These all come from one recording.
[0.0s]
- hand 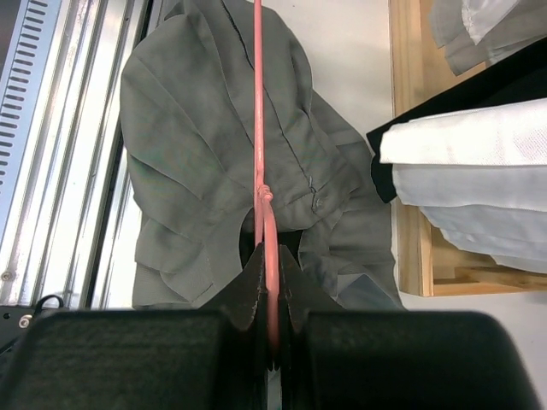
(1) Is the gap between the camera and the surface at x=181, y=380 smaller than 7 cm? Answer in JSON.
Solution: {"result": true}
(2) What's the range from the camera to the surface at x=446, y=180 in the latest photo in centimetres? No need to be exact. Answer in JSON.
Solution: {"result_cm": 24}
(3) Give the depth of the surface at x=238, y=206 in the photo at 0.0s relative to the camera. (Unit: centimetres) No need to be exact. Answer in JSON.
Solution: {"result_cm": 38}
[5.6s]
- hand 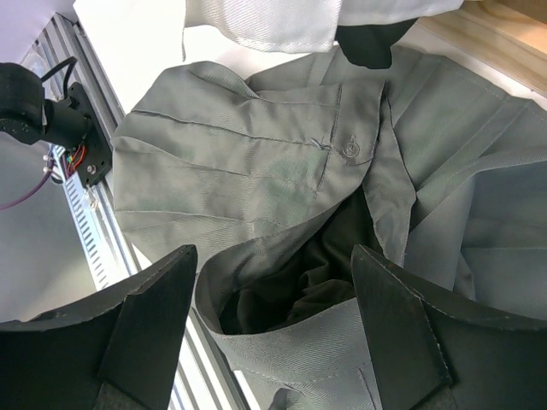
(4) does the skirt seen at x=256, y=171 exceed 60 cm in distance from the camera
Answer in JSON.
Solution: {"result": false}
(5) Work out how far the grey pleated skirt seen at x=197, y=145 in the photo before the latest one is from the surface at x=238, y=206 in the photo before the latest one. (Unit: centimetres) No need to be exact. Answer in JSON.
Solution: {"result_cm": 9}
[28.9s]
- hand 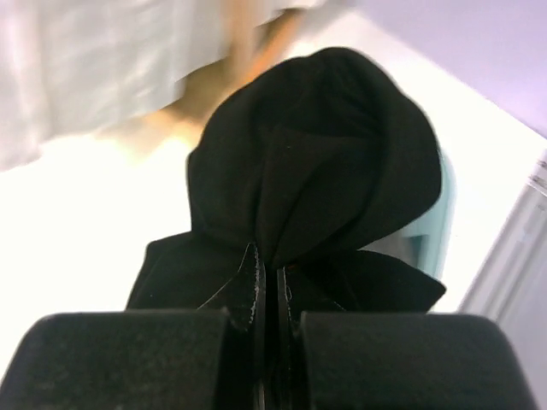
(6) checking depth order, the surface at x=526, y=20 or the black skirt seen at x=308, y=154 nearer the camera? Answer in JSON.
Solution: {"result": "black skirt seen at x=308, y=154"}
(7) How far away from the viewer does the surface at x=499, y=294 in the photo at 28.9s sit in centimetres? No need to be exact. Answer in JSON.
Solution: {"result_cm": 47}
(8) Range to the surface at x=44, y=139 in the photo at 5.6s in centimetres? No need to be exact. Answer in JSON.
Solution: {"result_cm": 49}
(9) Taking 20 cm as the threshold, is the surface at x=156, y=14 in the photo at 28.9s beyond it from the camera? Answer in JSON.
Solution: {"result": true}
